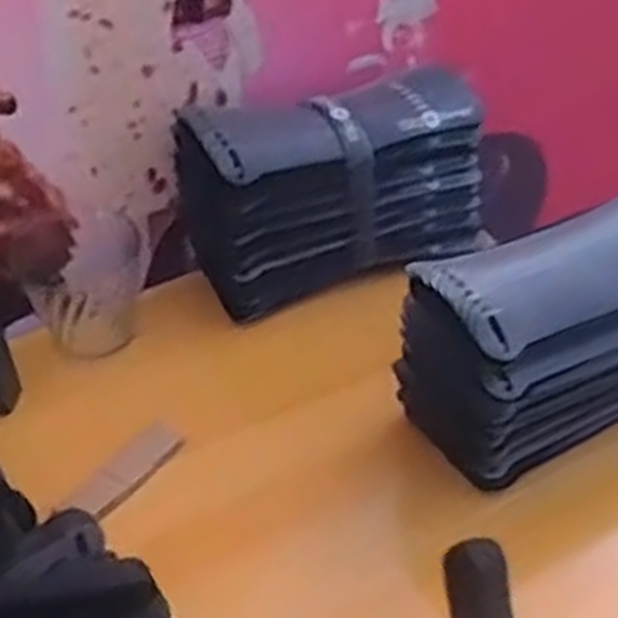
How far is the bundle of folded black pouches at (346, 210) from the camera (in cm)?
71.3
